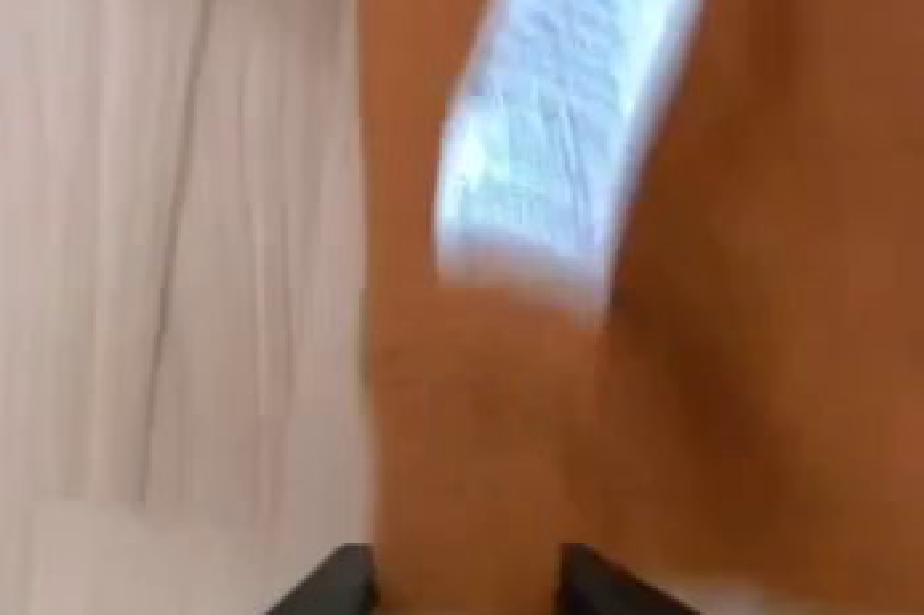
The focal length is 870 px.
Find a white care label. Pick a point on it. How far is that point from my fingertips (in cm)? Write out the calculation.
Where the fingertips would meet: at (467, 575), depth: about 10.9 cm
White care label: at (568, 89), depth: about 11.9 cm
Ahead = object depth - fingertip depth = 11.9 - 10.9 = 1.0 cm
Right of the fingertips: about 1.5 cm
Down from the fingertips: about -6.5 cm
Total distance = sqrt(ahead^2 + right^2 + down^2) = sqrt(1.0^2 + 1.5^2 + (-6.5)^2) = 6.7 cm
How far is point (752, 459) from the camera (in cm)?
12.2
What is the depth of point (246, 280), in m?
0.145
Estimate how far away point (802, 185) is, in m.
0.120
